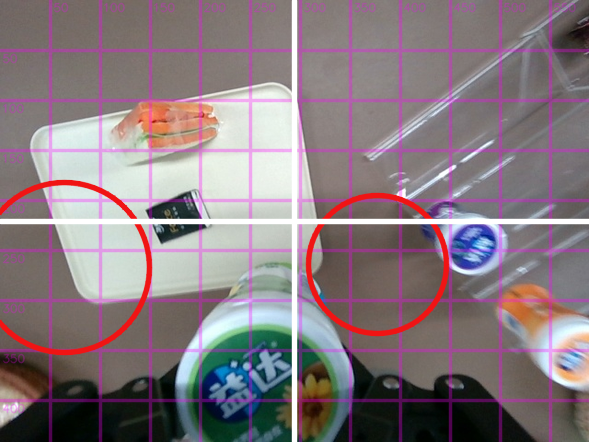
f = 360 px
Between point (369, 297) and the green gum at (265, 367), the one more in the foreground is the green gum at (265, 367).
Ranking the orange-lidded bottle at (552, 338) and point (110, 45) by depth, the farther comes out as point (110, 45).
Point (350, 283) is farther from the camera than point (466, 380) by 41.5 centimetres.
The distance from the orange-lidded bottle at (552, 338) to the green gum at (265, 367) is 26.8 centimetres.
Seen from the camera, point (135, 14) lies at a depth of 45.2 centimetres.
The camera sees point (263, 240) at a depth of 50.8 centimetres.
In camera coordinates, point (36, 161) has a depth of 50.6 centimetres.
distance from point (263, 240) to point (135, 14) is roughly 34.0 centimetres
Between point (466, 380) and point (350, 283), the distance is 41.8 centimetres.
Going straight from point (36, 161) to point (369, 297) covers 51.9 centimetres.
